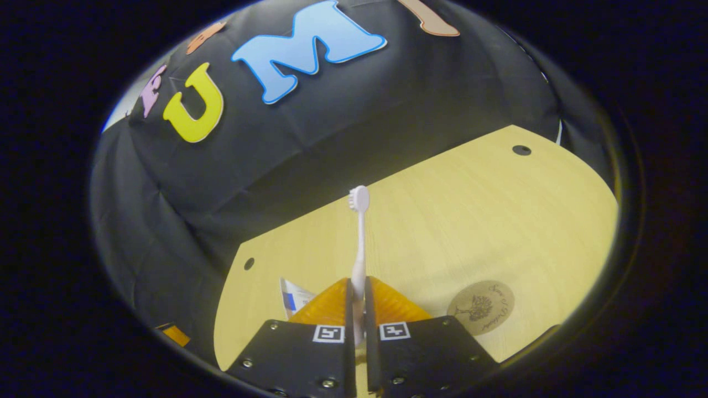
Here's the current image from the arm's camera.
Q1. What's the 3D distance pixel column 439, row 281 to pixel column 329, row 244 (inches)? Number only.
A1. 10.3

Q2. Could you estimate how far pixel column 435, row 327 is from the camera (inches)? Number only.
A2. 2.5

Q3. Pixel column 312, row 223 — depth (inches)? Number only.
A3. 21.0

